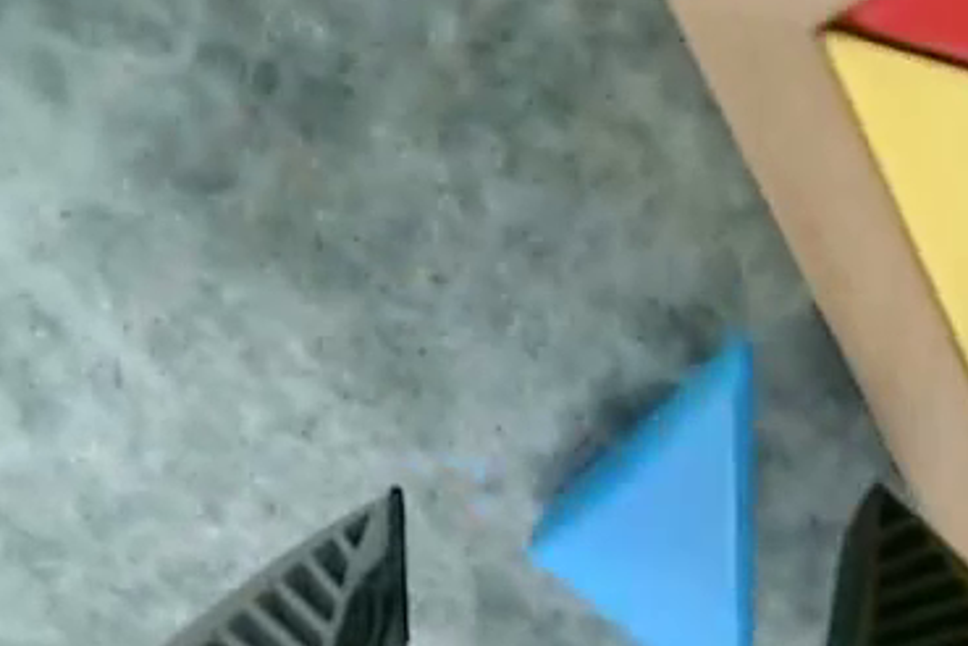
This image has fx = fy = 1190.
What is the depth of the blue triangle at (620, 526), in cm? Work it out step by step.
True size ~ 2.4 cm
Endpoints: (536, 526), (754, 526)
Apparent size = 754 - 536 = 218 px
Distance = focal length * true size / apparent size = 1190 * 2.4 / 218 = 13.1 cm
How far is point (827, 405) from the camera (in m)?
0.136
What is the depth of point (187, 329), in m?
0.130
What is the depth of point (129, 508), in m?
0.141
